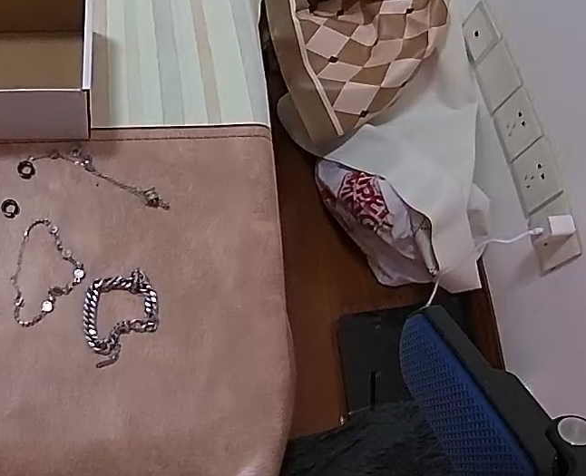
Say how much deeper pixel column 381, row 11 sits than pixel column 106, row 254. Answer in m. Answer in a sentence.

Relative to the camera, pixel column 381, row 11 is deeper than pixel column 106, row 254 by 0.477 m.

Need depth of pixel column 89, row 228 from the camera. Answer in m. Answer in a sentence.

The z-distance from the camera to pixel column 89, row 228 is 0.402 m.

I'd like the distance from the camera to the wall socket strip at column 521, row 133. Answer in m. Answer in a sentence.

In camera coordinates, the wall socket strip at column 521, row 133 has a depth of 0.814 m.

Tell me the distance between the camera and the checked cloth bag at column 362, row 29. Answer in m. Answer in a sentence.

The z-distance from the camera to the checked cloth bag at column 362, row 29 is 0.890 m.

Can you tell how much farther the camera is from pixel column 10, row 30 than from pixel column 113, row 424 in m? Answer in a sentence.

Pixel column 10, row 30 is farther from the camera than pixel column 113, row 424 by 0.073 m.

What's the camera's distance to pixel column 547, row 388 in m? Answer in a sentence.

Relative to the camera, pixel column 547, row 388 sits at a depth of 0.788 m.

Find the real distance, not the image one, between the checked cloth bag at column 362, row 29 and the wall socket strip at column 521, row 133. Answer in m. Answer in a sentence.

Going straight from the checked cloth bag at column 362, row 29 to the wall socket strip at column 521, row 133 covers 0.315 m.

